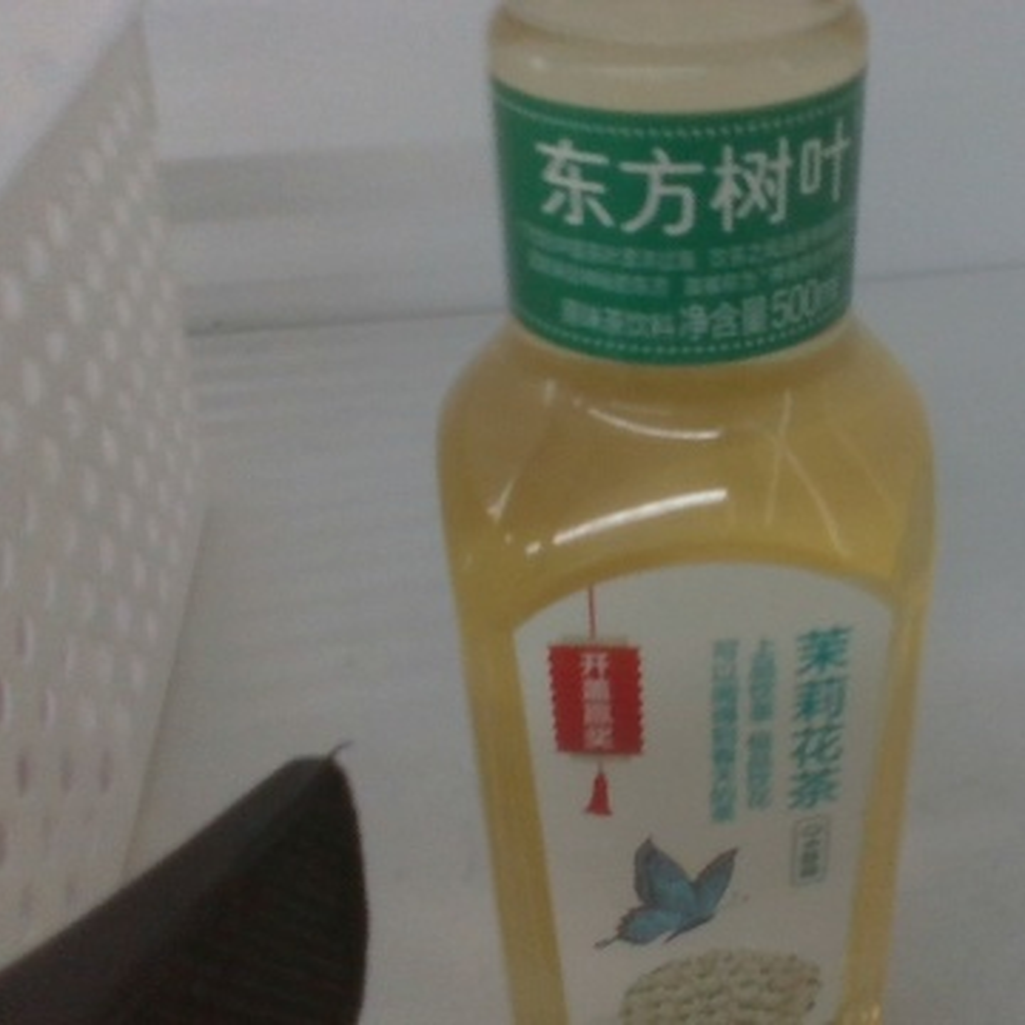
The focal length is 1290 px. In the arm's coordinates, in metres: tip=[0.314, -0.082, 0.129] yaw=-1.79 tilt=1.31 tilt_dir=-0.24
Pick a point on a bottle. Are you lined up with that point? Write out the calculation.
Bottle: pixel (690, 454)
Going straight down, the gripper lands: below the picture
Offset right in the picture ≈ -0.006 m
Offset up in the picture ≈ 0.041 m
Picture right, in the arm's axes = (cos(yaw), sin(yaw)) = (cos(-1.79), sin(-1.79)) = (-0.217, -0.976)
Picture up, in the arm's axes = (-sin(yaw), cos(yaw)) = (0.976, -0.217)
Move = offset right * picture right + offset up * picture up = -0.006 * (-0.217, -0.976) + 0.041 * (0.976, -0.217) = (0.041, -0.003) m
Goal = tip + move = (0.314, -0.082) + (0.041, -0.003) = (0.355, -0.085) m
Distance to move = sqrt(0.041^2 + (-0.003)^2) = 0.041 m
Lined up (within 0.02 m)? 0.041 >= 0.02, so no
